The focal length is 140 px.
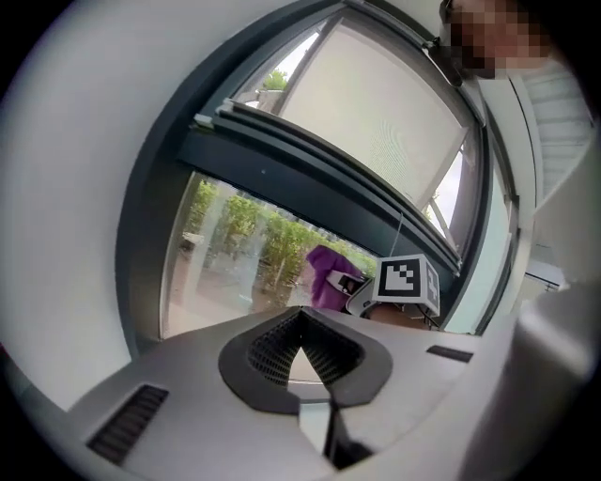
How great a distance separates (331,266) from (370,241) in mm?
97

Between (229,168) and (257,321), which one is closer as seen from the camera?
(257,321)

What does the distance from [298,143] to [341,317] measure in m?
0.22

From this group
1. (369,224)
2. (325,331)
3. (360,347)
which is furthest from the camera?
(369,224)

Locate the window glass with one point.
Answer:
[235, 262]

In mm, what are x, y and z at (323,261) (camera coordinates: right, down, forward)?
(51, 50, 306)

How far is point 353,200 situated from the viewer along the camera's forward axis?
0.24 meters

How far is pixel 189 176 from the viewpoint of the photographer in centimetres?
23.3

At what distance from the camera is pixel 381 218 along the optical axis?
0.25 metres

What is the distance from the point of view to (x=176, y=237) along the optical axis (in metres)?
0.28

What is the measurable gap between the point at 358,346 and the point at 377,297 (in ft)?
0.45

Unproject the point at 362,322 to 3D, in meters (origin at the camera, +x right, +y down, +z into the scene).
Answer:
(0.041, 0.055, 0.080)

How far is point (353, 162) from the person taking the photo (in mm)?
212

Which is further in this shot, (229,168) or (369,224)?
(369,224)

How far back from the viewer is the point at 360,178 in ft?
0.71

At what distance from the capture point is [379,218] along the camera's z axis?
0.828ft

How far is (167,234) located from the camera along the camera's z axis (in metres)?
0.24

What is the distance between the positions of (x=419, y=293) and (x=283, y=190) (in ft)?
0.77

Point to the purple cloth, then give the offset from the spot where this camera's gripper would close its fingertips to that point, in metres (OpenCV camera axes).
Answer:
(328,276), offset (0.052, 0.028, 0.187)
